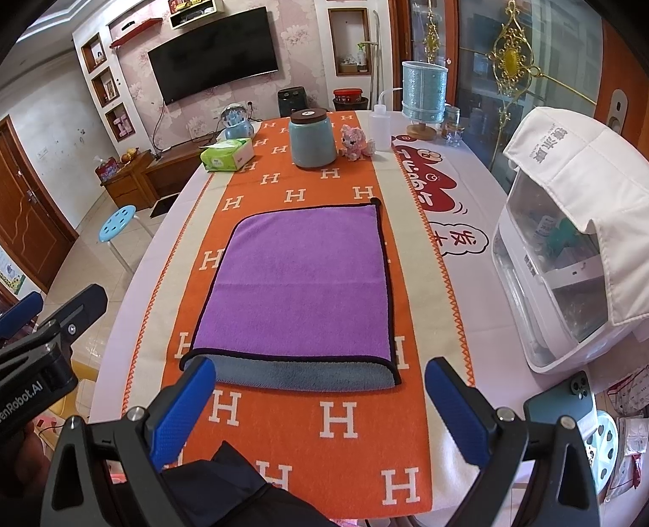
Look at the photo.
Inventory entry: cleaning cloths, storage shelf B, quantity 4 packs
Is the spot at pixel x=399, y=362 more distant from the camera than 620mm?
No.
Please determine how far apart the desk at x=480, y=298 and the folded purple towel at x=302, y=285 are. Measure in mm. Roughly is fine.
Measured in 3D, the distance from the desk at x=480, y=298 to the folded purple towel at x=302, y=285 is 283mm.
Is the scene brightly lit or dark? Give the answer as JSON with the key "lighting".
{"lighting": "brightly lit"}
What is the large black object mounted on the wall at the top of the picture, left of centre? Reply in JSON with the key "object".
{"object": "television"}
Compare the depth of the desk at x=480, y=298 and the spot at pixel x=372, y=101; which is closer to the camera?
For the desk at x=480, y=298 versus the spot at pixel x=372, y=101, closer to the camera is the desk at x=480, y=298.
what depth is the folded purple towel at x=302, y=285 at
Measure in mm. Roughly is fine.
The folded purple towel at x=302, y=285 appears at a camera distance of 397mm.
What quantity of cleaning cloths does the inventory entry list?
The entry lists 4 packs of cleaning cloths.
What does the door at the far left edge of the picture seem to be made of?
The door seems to be made of brown wood.
